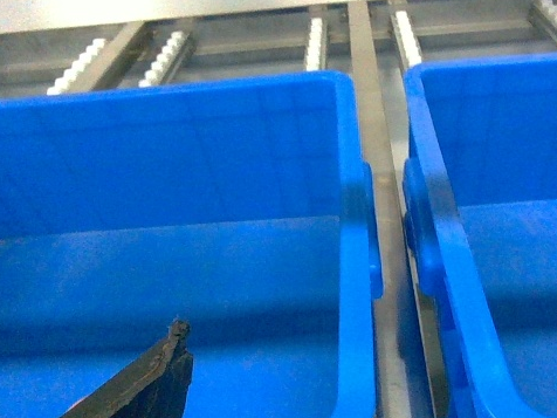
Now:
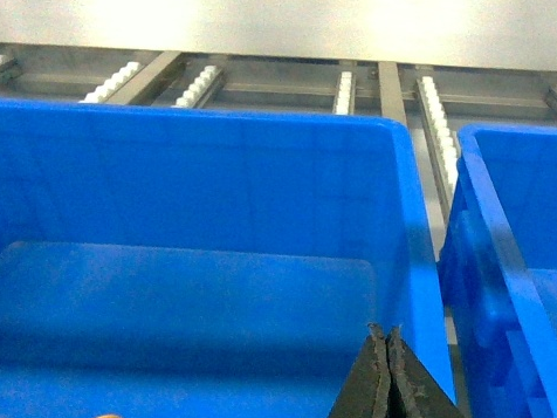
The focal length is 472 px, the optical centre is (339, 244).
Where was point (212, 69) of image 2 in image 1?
[179, 35]
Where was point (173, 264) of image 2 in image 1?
[151, 243]
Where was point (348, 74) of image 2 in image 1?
[318, 20]
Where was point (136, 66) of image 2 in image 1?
[102, 42]
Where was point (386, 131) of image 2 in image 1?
[331, 84]
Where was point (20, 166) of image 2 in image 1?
out of view
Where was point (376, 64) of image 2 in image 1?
[345, 6]
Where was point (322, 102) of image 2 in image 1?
[294, 54]
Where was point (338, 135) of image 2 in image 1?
[284, 95]
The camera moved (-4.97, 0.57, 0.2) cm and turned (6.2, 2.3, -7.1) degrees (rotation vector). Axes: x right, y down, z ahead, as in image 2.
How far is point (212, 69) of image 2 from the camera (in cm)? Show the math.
Same point in image 1: (179, 35)
Lens distortion: small
Corrected for the turn = (179, 35) rotated by (-6.2, -2.3, 7.1) degrees = (188, 73)
Parallax in x = 188 - 212 = -24 px
Pixels from centre = 188 - 339 = -151 px
Depth = (focal length * move right - pixels from centre * move ahead) / parallax = (472 * (-4.97) - (-151) * 0.2) / (-24) = (-2345.84 - (-30.2)) / (-24) = -2315.64 / (-24) = 96.5 cm
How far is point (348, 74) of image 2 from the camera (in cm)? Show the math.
Same point in image 1: (318, 20)
Lens distortion: small
Corrected for the turn = (318, 20) rotated by (-6.2, -2.3, 7.1) degrees = (324, 77)
Parallax in x = 324 - 348 = -24 px
Pixels from centre = 324 - 339 = -15 px
Depth = (focal length * move right - pixels from centre * move ahead) / parallax = (472 * (-4.97) - (-15) * 0.2) / (-24) = (-2345.84 - (-3)) / (-24) = -2342.84 / (-24) = 97.6 cm
